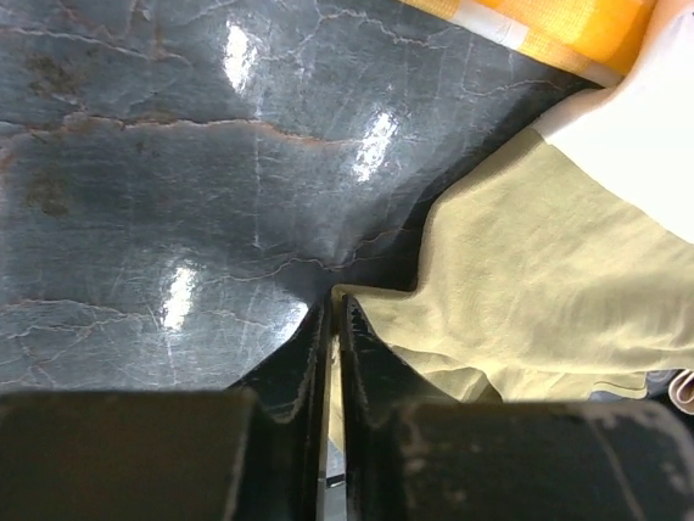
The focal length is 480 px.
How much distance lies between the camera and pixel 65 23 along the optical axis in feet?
0.26

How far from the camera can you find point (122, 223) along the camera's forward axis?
0.348 ft

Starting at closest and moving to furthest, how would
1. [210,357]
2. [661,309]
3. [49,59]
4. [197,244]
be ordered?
[49,59]
[197,244]
[210,357]
[661,309]

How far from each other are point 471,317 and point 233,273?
0.09m

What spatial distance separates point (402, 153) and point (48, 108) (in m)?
0.08

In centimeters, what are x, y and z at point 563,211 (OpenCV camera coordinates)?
(7.6, -1.7, 16.8)

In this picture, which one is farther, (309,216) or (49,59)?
(309,216)

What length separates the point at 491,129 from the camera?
13.8 cm

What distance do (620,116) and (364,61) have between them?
0.08m

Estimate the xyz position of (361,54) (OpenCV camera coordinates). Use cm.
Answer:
(0.3, -4.6, 10.5)

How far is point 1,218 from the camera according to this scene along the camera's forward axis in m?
0.09

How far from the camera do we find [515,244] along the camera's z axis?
0.553 ft

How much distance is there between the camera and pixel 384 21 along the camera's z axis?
102 mm

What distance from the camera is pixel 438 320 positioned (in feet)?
0.56

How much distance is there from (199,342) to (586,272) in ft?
0.54

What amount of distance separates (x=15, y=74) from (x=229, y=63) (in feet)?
0.12

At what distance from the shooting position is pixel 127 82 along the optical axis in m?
0.09

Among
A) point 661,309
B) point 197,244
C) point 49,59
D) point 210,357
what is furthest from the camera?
point 661,309

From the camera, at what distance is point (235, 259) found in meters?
0.13

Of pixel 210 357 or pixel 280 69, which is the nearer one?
pixel 280 69

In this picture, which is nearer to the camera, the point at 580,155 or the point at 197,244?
the point at 197,244

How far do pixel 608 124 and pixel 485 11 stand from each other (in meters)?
0.06

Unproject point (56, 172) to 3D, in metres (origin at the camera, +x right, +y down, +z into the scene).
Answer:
(-0.058, -0.018, 0.093)
